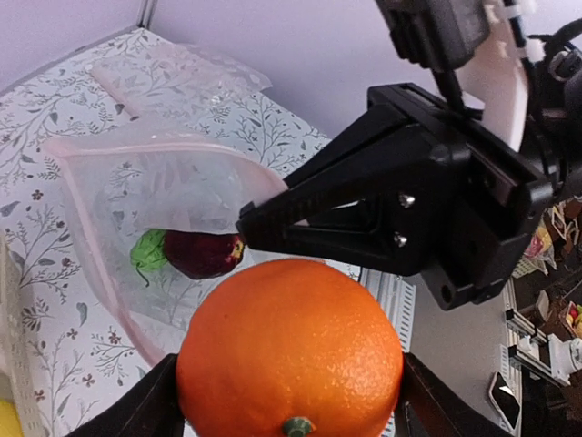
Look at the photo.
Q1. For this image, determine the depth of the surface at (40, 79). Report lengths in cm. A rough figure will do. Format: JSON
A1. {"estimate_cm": 41}

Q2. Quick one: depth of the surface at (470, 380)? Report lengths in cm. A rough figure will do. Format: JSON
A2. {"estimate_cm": 49}

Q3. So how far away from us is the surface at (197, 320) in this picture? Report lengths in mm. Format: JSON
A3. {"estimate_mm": 79}

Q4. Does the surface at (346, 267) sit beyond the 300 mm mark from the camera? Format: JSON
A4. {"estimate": true}

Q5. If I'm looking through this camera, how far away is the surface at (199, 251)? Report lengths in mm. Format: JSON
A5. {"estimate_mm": 292}

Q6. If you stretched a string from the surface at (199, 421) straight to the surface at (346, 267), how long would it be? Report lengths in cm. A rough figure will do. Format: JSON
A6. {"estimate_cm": 45}

